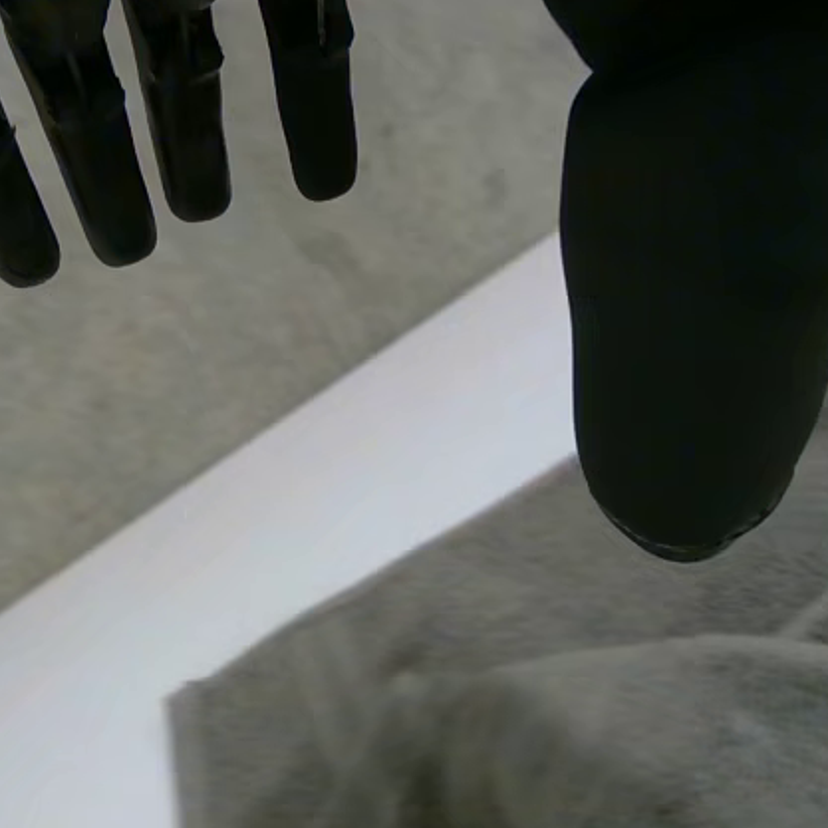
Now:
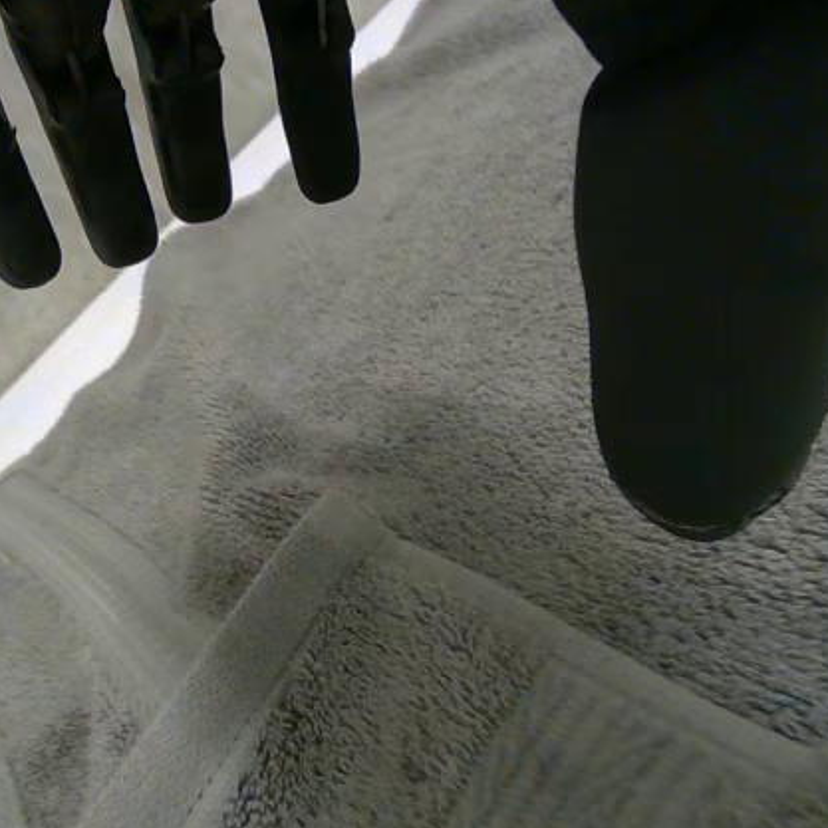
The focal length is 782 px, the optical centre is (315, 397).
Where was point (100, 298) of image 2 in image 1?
[274, 429]
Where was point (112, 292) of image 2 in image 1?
[285, 428]
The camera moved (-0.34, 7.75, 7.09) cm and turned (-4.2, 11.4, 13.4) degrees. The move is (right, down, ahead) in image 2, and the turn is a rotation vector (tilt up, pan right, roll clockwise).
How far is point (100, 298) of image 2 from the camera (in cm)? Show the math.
Match in image 1: (274, 429)
Lens distortion: small
Without the rotation = (274, 429) rotated by (4.2, -11.4, -13.4) degrees = (118, 400)
Shift in y = 400 − 298 = 102 px
Pixels from centre = 400 − 397 = 3 px
Depth = (focal length × move down − pixels from centre × move ahead) ÷ shift = (782 × 7.75 − 3 × 7.09) ÷ 102 = (6060.5 − 21.27) ÷ 102 = 6039.23 ÷ 102 = 59.2 cm
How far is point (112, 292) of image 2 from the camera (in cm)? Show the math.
Match in image 1: (285, 428)
Lens distortion: small
Without the rotation = (285, 428) rotated by (4.2, -11.4, -13.4) degrees = (129, 396)
Shift in y = 396 − 292 = 104 px
Pixels from centre = 396 − 397 = -1 px
Depth = (focal length × move down − pixels from centre × move ahead) ÷ shift = (782 × 7.75 − (-1) × 7.09) ÷ 104 = (6060.5 − (-7.09)) ÷ 104 = 6067.59 ÷ 104 = 58.3 cm
